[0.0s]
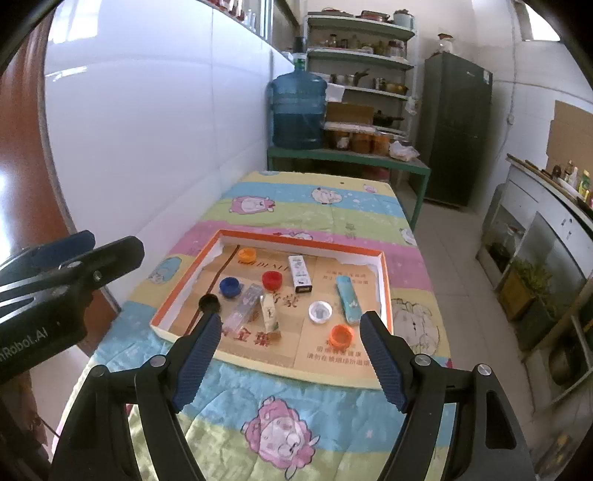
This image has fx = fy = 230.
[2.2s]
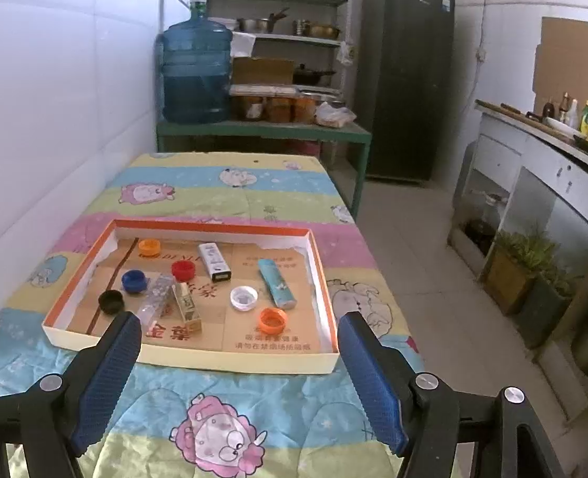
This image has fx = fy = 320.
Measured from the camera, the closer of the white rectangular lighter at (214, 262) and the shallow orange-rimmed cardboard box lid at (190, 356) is the shallow orange-rimmed cardboard box lid.
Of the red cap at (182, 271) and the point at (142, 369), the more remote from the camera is the red cap at (182, 271).
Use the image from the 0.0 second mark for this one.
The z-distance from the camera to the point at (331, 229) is forty-eight centimetres.
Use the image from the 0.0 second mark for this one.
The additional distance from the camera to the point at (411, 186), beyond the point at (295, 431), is one hundred eighty-five centimetres.
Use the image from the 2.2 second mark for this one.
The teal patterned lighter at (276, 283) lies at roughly thirty-nine centimetres from the camera.
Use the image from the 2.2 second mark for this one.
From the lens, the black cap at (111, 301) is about thirty-two centimetres away.
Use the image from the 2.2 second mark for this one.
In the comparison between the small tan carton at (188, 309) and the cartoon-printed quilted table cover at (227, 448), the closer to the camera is the cartoon-printed quilted table cover.
